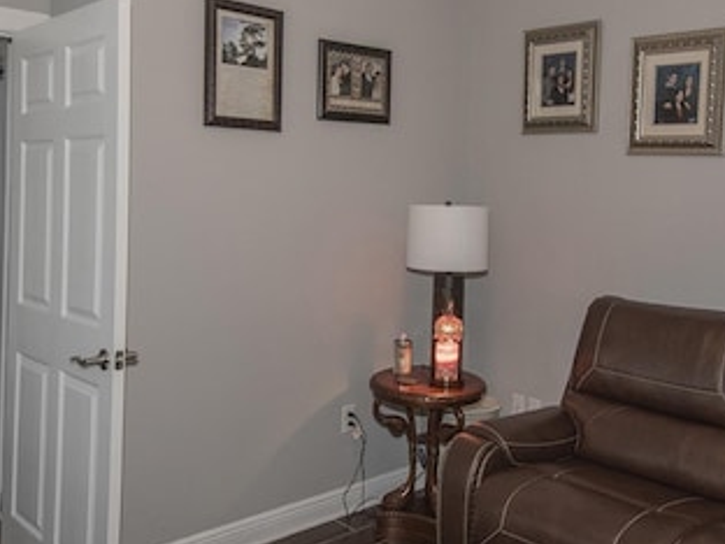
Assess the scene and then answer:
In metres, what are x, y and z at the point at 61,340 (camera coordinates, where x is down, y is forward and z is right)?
(0.23, 2.67, -1.01)

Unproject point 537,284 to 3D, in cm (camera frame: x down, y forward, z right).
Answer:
(6, 371, 86)

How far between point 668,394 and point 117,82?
2.12 meters

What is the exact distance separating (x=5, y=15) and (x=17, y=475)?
1.74m

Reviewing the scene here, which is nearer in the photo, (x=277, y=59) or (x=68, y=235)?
(x=68, y=235)

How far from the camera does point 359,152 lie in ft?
11.7

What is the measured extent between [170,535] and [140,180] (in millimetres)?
1378

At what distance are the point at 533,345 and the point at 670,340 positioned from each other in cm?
102

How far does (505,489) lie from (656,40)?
195 cm

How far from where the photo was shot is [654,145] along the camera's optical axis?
3.18 metres

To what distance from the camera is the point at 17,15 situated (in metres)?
2.98

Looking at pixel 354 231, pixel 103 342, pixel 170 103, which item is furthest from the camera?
pixel 354 231

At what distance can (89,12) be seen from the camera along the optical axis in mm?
2459

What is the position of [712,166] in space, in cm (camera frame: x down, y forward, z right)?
(-43, 301, 142)

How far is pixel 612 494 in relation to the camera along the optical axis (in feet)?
8.05

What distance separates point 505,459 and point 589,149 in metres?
1.52

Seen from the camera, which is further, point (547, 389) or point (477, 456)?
point (547, 389)

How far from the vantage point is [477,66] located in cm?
395

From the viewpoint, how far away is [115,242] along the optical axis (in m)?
2.38

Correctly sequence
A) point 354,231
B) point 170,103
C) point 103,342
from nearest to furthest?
point 103,342 < point 170,103 < point 354,231

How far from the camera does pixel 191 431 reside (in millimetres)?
3123

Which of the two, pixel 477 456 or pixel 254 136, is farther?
pixel 254 136

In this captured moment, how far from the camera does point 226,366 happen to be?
3196mm
